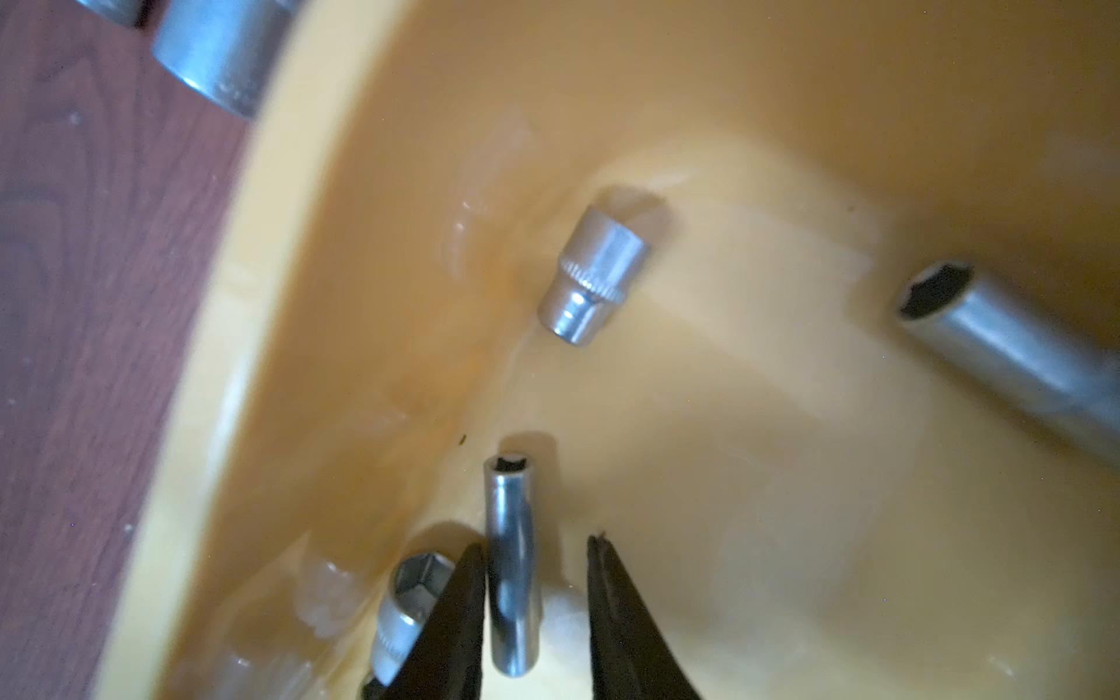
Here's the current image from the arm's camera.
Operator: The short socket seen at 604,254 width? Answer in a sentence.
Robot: The width across the short socket seen at 604,254 works out to 1.5 centimeters.
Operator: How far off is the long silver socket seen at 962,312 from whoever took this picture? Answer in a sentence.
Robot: The camera sees the long silver socket seen at 962,312 at a depth of 6.8 centimeters.
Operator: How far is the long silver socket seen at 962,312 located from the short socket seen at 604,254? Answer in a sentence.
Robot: The long silver socket seen at 962,312 and the short socket seen at 604,254 are 6.2 centimeters apart.
